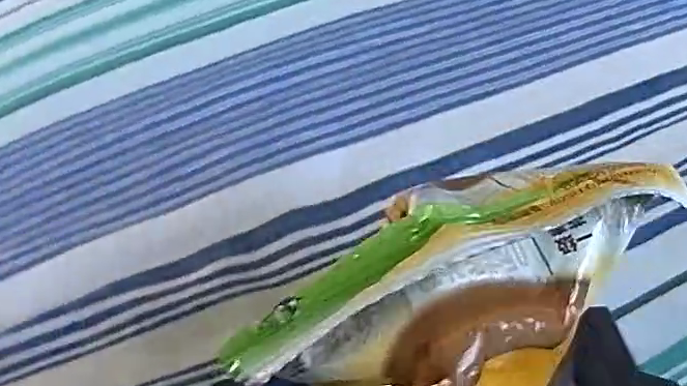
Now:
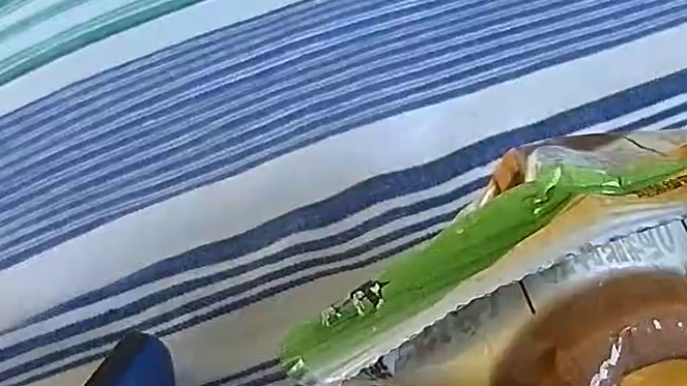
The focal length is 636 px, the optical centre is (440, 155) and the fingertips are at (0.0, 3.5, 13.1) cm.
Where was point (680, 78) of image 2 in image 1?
[569, 116]
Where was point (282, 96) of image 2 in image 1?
[216, 141]
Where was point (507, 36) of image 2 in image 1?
[412, 84]
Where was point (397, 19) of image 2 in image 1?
[316, 70]
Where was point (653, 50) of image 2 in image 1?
[547, 91]
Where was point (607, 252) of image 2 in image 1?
[468, 267]
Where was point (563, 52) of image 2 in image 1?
[463, 96]
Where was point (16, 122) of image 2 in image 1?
out of view
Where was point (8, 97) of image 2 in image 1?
out of view
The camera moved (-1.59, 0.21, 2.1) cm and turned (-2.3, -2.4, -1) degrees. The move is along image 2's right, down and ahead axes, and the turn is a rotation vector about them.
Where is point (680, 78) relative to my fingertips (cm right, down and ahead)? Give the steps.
Same point in image 1: (569, 116)
Lens distortion: too large to triangulate
Depth ≈ 14.2 cm
Right of the camera ≈ 5.7 cm
Down from the camera ≈ -1.8 cm
From the fingertips = (right, down, depth) - fingertips = (5.7, -1.8, 14.2) - (0.0, 3.5, 13.1) = (5.7, -5.3, 1.1) cm
Between the fingers? no
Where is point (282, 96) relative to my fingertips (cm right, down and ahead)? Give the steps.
Same point in image 1: (216, 141)
Lens distortion: too large to triangulate
Depth ≈ 13.9 cm
Right of the camera = (x - centre x) · depth / focal length = (282 - 440) · 13.9 / 636 = -3.5 cm
Down from the camera = (y - centre y) · depth / focal length = (96 - 155) · 13.9 / 636 = -1.3 cm
From the fingertips = (right, down, depth) - fingertips = (-3.5, -1.3, 13.9) - (0.0, 3.5, 13.1) = (-3.5, -4.8, 0.8) cm
Between the fingers? no
